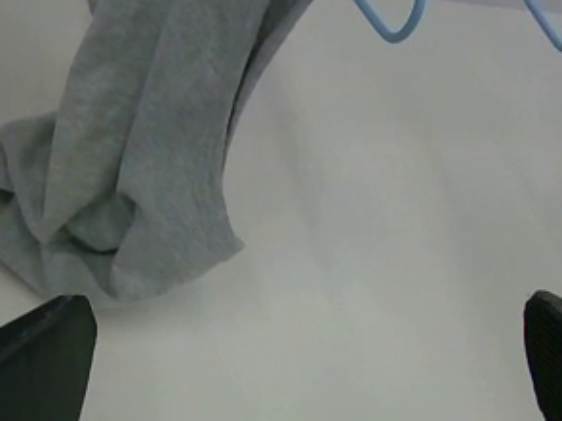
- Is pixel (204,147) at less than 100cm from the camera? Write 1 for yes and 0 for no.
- 1
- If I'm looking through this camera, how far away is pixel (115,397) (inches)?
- 18.1in
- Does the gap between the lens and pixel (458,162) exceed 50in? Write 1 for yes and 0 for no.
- 0
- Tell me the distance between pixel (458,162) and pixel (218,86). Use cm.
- 37.9cm
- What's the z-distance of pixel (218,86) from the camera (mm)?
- 386mm
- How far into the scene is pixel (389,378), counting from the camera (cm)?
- 52.3cm
